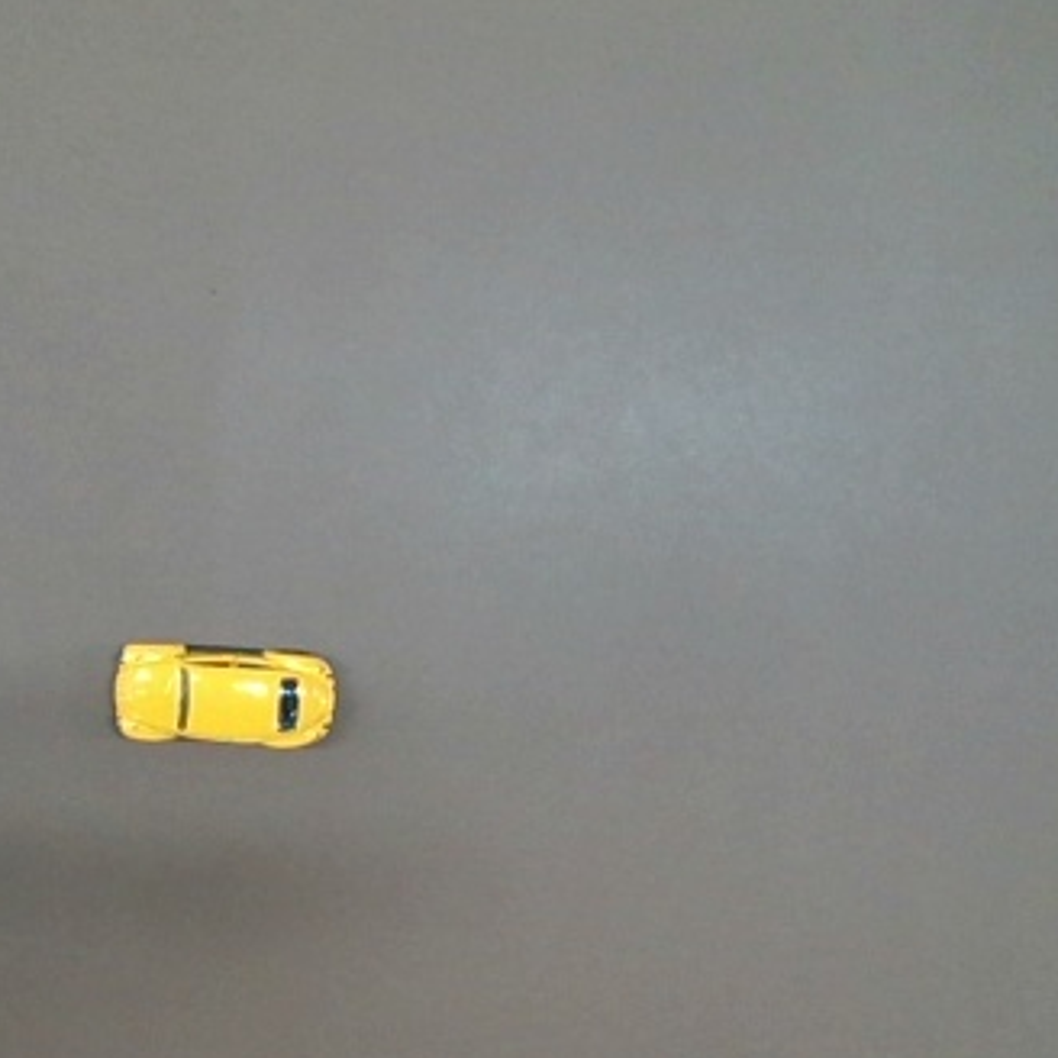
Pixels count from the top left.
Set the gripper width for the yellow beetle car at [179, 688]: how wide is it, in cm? 4.3 cm.
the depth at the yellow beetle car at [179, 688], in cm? 58.5 cm.
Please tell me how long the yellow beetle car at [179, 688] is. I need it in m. 0.104 m.
